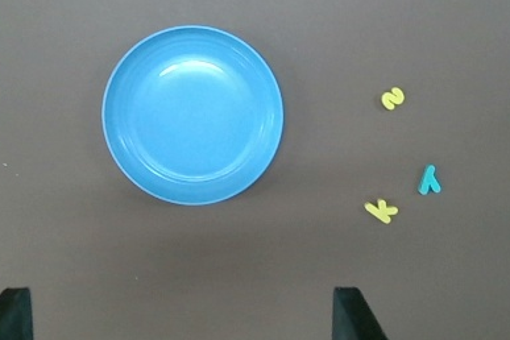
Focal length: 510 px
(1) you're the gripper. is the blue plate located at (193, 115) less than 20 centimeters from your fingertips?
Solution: Nope.
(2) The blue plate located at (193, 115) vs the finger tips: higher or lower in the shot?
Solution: Higher.
